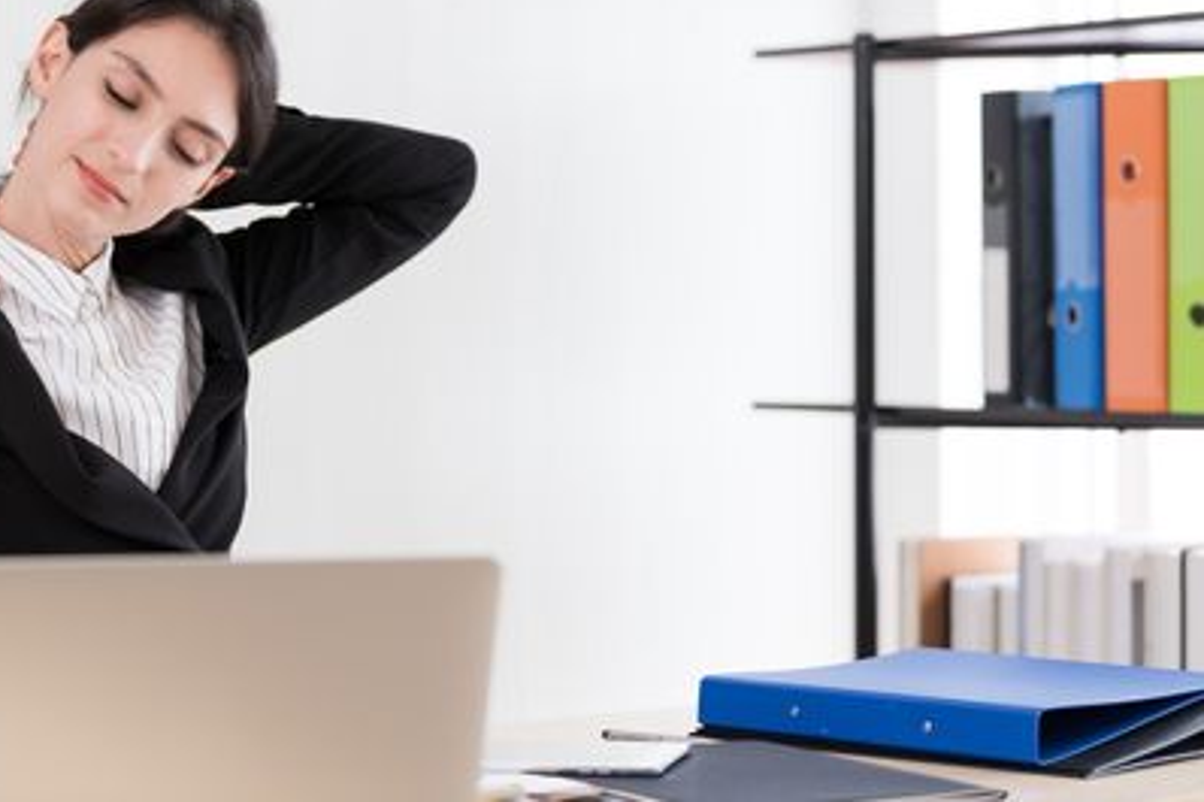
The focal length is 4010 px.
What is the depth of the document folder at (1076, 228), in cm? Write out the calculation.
Edge pixels: (1076, 84), (1079, 411)
Physical size across the view ≈ 30.4 cm
Apparent size = √((1079 − 1076)² + (411 − 84)²) = 327 px
Depth = focal length × physical size ÷ apparent size = 4010 × 30.4 ÷ 327 = 372.8 cm
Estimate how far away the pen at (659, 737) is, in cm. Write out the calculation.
Edge pixels: (600, 734), (718, 741)
Physical size across the view ≈ 8.6 cm
Apparent size = √((718 − 600)² + (741 − 734)²) = 118 px
Depth = focal length × physical size ÷ apparent size = 4010 × 8.6 ÷ 118 = 292.3 cm
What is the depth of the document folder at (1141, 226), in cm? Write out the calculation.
Edge pixels: (1137, 80), (1135, 413)
Physical size across the view ≈ 30.7 cm
Apparent size = √((1137 − 1135)² + (413 − 80)²) = 333 px
Depth = focal length × physical size ÷ apparent size = 4010 × 30.7 ÷ 333 = 369.7 cm
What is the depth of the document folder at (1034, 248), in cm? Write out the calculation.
Edge pixels: (1032, 92), (1032, 405)
Physical size across the view ≈ 29.4 cm
Apparent size = 405 − 92 = 313 px
Depth = focal length × physical size ÷ apparent size = 4010 × 29.4 ÷ 313 = 376.7 cm
